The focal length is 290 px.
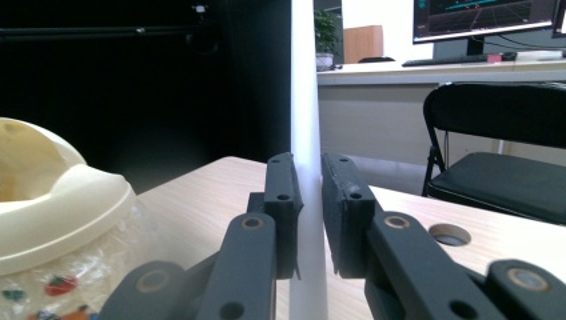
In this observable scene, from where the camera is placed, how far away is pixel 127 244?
0.275 metres

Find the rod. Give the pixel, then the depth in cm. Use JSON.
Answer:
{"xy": [303, 80], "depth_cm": 15.9}

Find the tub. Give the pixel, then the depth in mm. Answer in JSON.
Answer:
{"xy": [54, 200], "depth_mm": 233}

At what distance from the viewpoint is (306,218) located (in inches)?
4.17

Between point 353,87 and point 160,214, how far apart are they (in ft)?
4.313

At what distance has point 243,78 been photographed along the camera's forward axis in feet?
4.048

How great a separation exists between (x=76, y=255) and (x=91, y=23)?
0.912 metres

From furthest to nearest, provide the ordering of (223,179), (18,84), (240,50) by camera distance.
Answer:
1. (240,50)
2. (18,84)
3. (223,179)

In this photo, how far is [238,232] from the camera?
0.067m

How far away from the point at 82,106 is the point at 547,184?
144.3cm

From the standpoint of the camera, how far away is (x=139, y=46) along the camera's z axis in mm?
971

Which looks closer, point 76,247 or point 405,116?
point 76,247

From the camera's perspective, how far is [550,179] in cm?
90.4

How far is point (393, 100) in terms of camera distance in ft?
4.792

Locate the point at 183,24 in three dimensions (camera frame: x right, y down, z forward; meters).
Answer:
(-0.367, -0.502, 1.071)

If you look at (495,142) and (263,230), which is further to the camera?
(495,142)

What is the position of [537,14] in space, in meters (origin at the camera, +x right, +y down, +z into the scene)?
(1.128, -0.646, 1.280)

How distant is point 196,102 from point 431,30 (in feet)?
4.331

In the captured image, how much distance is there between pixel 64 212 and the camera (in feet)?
0.775
